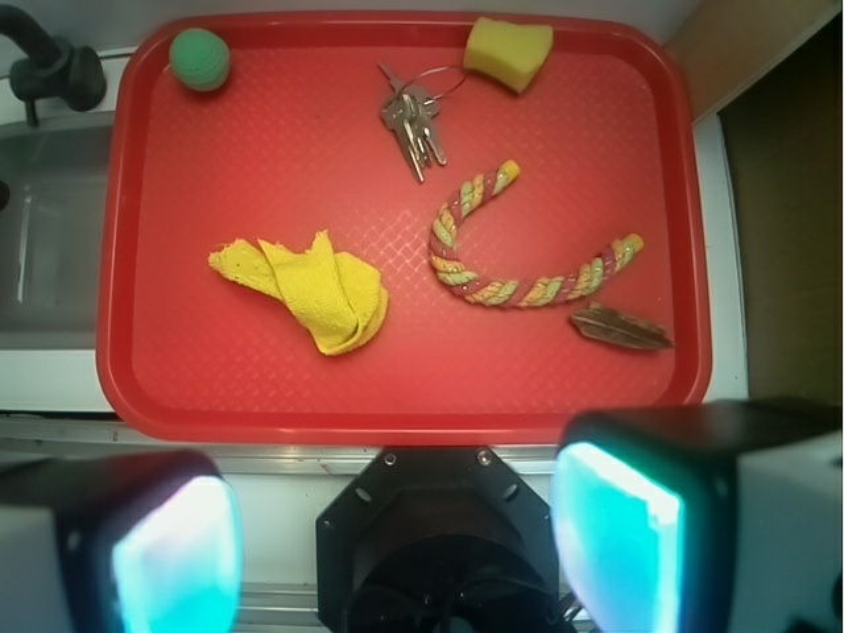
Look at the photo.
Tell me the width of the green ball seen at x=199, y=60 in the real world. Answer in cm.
4.2 centimetres
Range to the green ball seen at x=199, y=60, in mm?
287 millimetres
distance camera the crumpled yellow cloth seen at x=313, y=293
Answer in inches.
9.8 inches
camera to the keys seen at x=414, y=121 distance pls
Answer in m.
0.304 metres
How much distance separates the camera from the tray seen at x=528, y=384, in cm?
29.4 centimetres
